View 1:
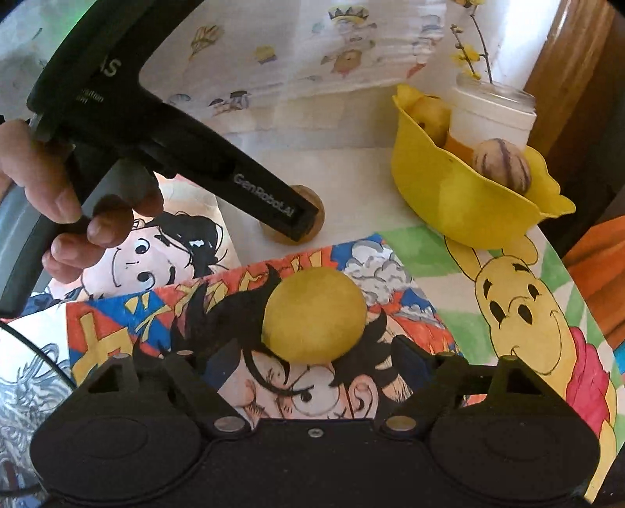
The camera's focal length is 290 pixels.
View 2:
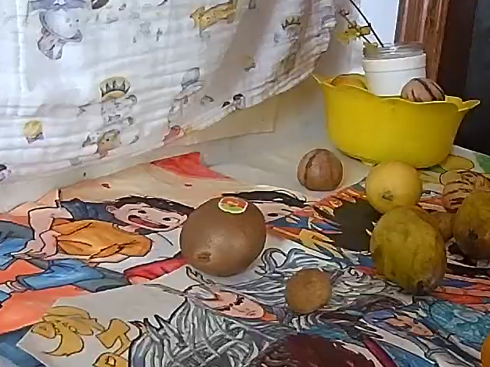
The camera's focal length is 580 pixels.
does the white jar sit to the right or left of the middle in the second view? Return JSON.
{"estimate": "right"}
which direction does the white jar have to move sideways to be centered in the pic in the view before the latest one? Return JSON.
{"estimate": "left"}
